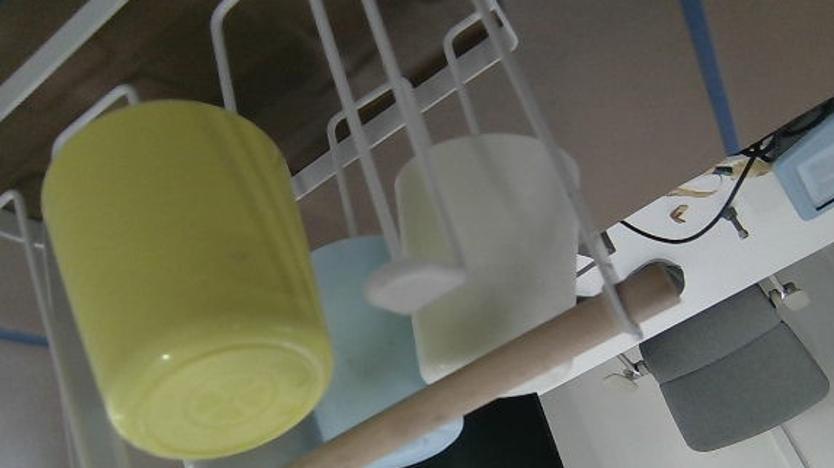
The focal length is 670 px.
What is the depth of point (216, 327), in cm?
15.7
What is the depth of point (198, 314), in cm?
15.7
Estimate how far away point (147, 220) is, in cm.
16.7
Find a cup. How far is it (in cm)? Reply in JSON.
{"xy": [172, 221], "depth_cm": 16.7}
